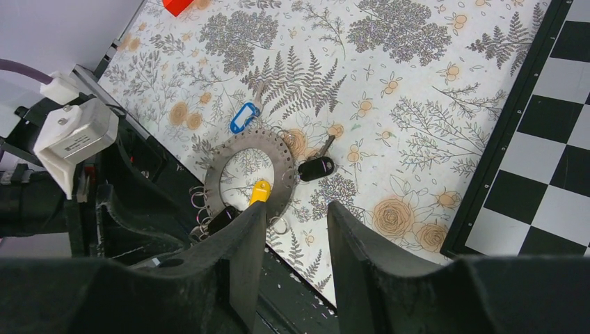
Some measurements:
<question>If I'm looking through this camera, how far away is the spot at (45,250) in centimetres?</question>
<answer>The camera is 54.4 cm from the spot at (45,250).</answer>
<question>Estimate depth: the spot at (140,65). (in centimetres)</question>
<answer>It's 54.9 cm away.</answer>
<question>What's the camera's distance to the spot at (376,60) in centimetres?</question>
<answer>It's roughly 34.9 cm from the lens.</answer>
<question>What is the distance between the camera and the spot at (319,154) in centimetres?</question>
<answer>It's about 35.2 cm away.</answer>
